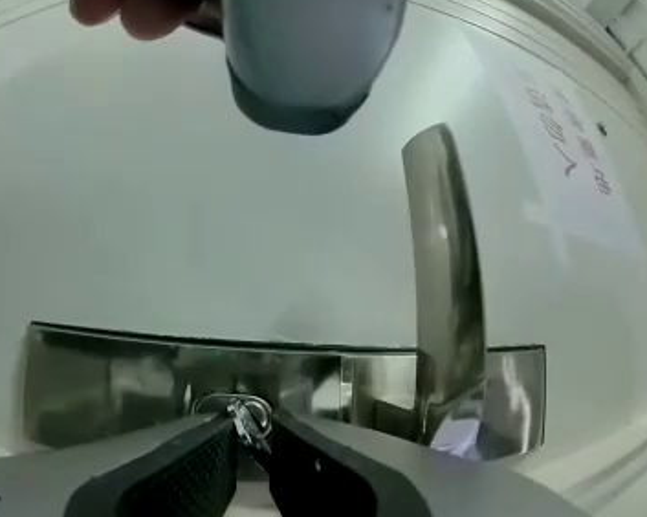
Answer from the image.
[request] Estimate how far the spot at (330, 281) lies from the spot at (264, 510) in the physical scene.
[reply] 12.5 centimetres
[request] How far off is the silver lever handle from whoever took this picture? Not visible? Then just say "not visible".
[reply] 9.7 centimetres
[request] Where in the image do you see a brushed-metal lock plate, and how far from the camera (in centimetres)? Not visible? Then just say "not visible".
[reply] (132, 389), 10.4 centimetres
